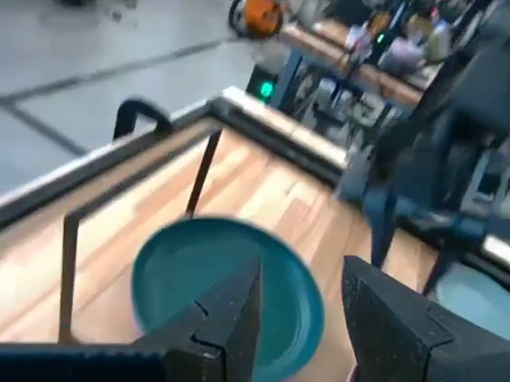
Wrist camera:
Prompt: How far do the fingertips need to slide left or right to match up with the dark teal plate at <197, 250>, in centimeters?
Response: 9.4 cm left

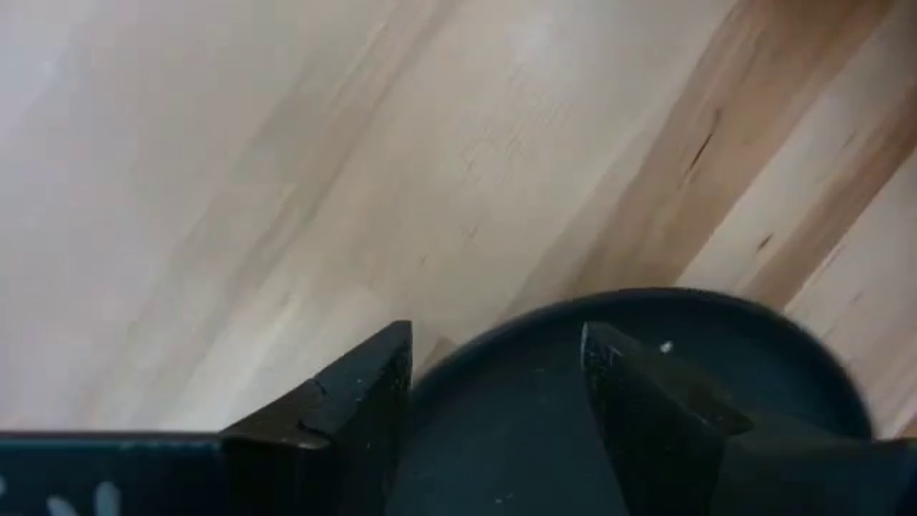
Prompt: How far do the fingertips need to slide left or right to match up with the dark teal plate at <505, 452>, in centimeters?
Response: 0.4 cm right

